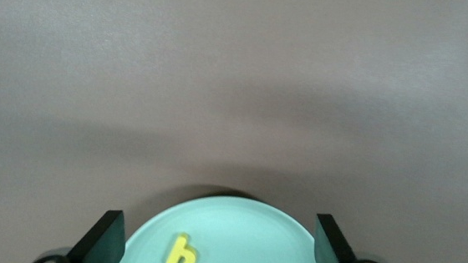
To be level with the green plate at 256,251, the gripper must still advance 5 inches.
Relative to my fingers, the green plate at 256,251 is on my right.
